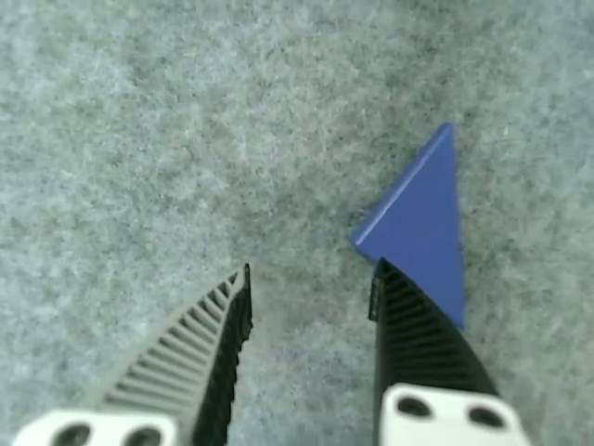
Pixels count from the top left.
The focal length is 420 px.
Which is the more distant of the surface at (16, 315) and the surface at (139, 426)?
the surface at (16, 315)
